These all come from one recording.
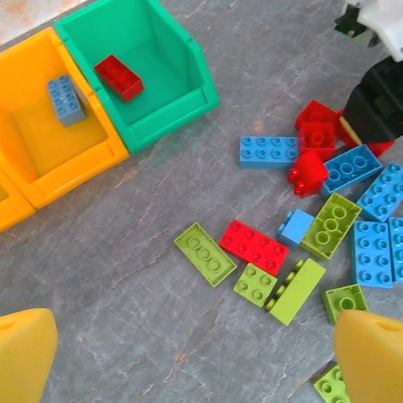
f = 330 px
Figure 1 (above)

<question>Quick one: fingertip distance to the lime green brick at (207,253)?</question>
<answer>25.3 cm</answer>
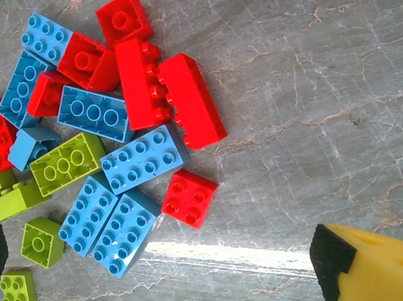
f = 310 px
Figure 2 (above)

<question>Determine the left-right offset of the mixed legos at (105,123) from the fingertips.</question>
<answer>Left by 4.1 cm</answer>
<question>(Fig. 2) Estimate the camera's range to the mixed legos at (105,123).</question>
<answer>25.2 cm</answer>
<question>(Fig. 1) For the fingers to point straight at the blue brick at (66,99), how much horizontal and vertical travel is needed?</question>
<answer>Left by 16.3 cm; up by 0.8 cm</answer>
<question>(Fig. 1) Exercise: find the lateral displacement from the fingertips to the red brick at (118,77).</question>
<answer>Left by 9.8 cm</answer>
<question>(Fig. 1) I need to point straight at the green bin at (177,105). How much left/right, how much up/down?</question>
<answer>Left by 2.0 cm; up by 0.9 cm</answer>
